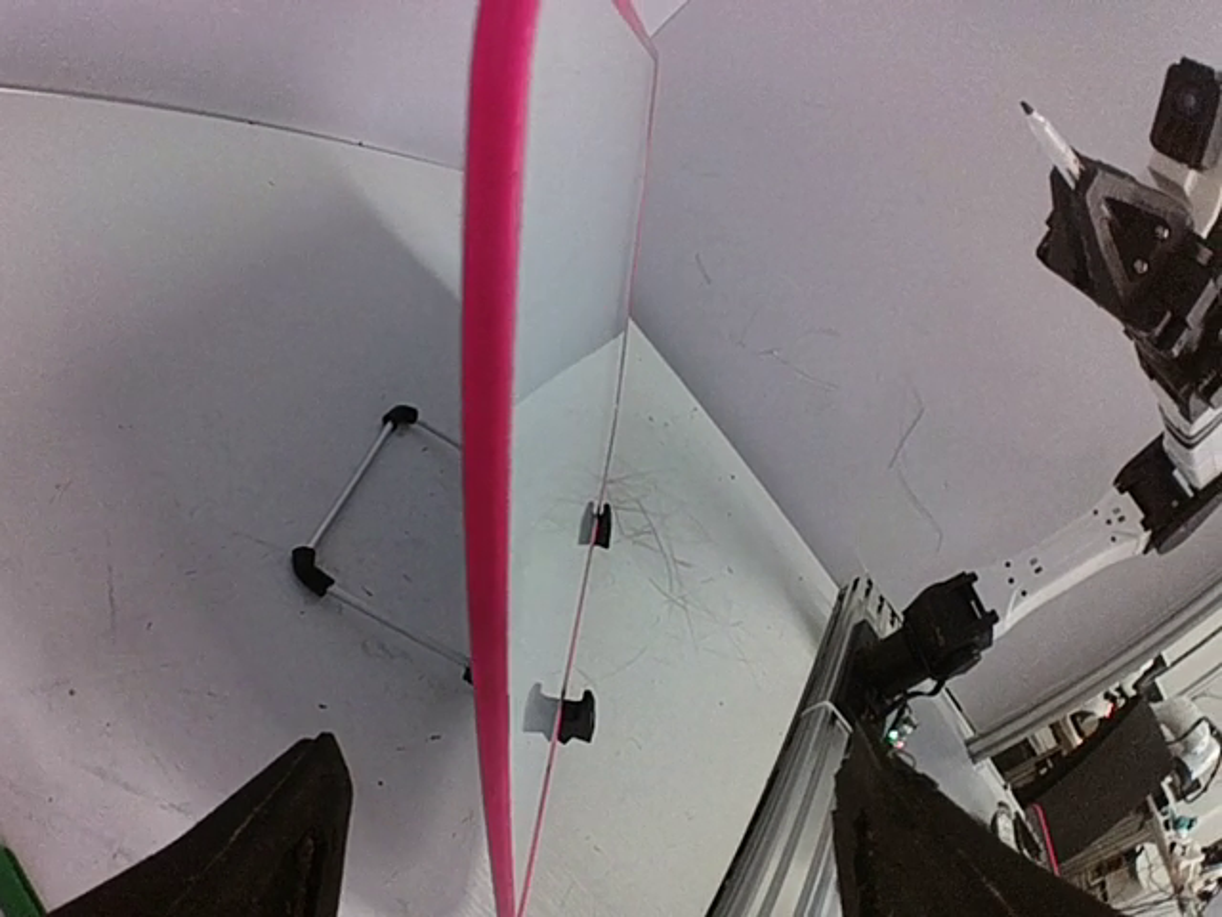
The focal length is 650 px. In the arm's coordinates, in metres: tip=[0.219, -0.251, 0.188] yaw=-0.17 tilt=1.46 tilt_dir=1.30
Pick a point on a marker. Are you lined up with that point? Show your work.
Marker: pixel (1058, 151)
Where the gripper would land, going straight down: (263, 910)
Error right in the picture ≈ 0.083 m
Error up in the picture ≈ 0.176 m
Picture right, in the arm's axes = (cos(yaw), sin(yaw)) = (cos(-0.17), sin(-0.17)) = (0.986, -0.169)
Picture up, in the arm's axes = (-sin(yaw), cos(yaw)) = (0.169, 0.986)
Move = error right × picture right + error up × picture up = 0.083 × (0.986, -0.169) + 0.176 × (0.169, 0.986) = (0.112, 0.160) m
New position = tip + move = (0.219, -0.251) + (0.112, 0.160) = (0.331, -0.091) m
Length of the move = √(0.112² + 0.160²) = 0.195 m
Lined up (within 0.02 m)? 0.195 ≥ 0.02, so no
